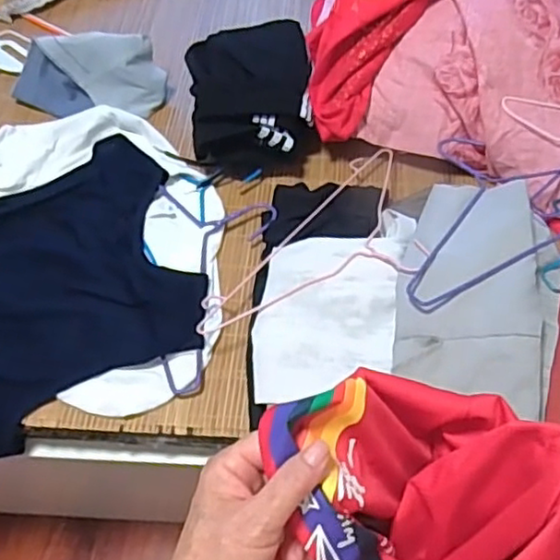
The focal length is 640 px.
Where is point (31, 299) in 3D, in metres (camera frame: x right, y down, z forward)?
(-0.305, 0.022, 0.814)

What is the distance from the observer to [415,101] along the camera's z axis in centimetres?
85.7

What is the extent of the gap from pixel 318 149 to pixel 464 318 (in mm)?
384

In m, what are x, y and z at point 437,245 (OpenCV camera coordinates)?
(0.177, -0.038, 0.707)

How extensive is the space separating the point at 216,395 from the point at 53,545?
520 millimetres

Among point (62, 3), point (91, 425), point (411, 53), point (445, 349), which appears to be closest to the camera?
point (445, 349)

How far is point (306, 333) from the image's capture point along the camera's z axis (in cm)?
71.3

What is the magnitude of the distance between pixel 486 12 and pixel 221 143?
0.401 m

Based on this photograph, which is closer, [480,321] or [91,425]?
[480,321]

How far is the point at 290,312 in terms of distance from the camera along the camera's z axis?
28.77 inches

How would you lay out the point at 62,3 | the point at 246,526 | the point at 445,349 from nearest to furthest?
the point at 246,526, the point at 445,349, the point at 62,3

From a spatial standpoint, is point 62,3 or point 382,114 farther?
point 62,3

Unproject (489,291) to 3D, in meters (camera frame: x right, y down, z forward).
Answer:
(0.220, 0.013, 0.662)

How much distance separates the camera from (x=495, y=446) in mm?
391

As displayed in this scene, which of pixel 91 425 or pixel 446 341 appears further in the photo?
pixel 91 425

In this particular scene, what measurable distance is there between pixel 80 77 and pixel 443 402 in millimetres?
770

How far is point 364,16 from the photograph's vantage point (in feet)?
2.772

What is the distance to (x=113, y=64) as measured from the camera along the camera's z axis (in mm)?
941

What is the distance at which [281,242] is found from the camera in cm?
82.9

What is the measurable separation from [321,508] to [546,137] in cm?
64.1

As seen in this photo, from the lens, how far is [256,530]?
35.2cm

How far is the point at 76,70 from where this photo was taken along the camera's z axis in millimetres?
951

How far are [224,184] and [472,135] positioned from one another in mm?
351
